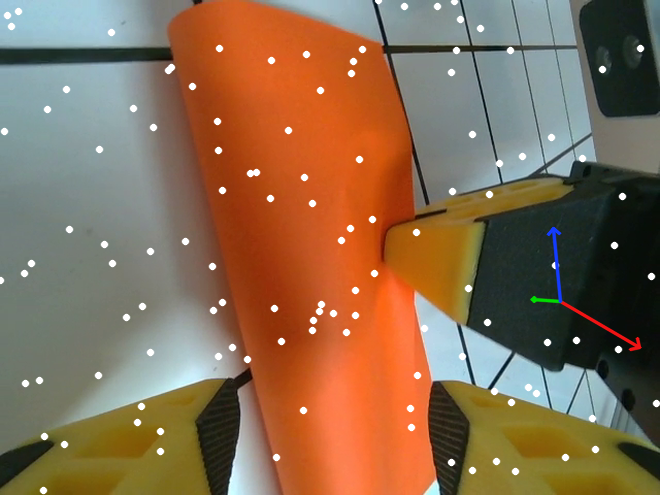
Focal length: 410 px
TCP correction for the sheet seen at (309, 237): left 0.7 cm, then up 2.4 cm
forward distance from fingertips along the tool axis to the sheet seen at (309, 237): 3.7 cm
